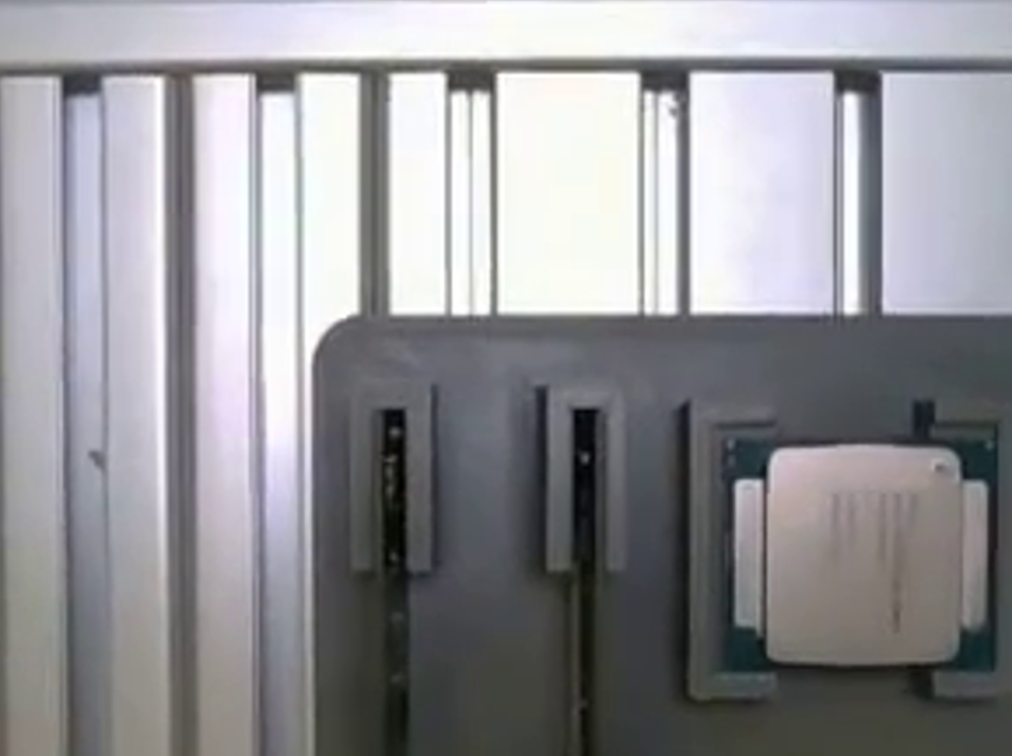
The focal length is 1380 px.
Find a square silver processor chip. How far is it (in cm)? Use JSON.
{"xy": [863, 519], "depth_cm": 26.3}
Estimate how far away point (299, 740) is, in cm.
28.8
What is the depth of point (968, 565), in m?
0.264
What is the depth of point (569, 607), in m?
0.277
